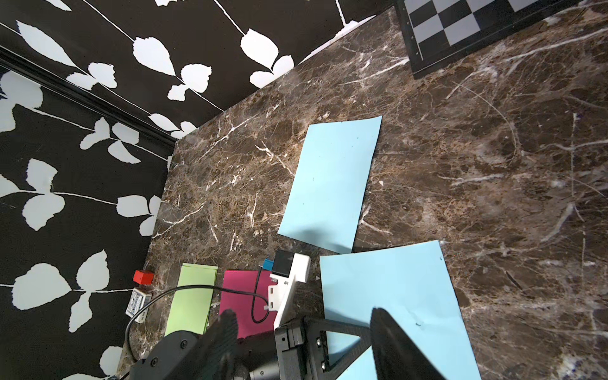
Find which of the small red block and the pink sheet located at (239, 280) lies farther from the camera.
A. the pink sheet
B. the small red block
-> B
How far does the blue sheet located at (330, 181) lie from the point of view of this shot?
A. 23.6cm
B. 36.2cm
-> B
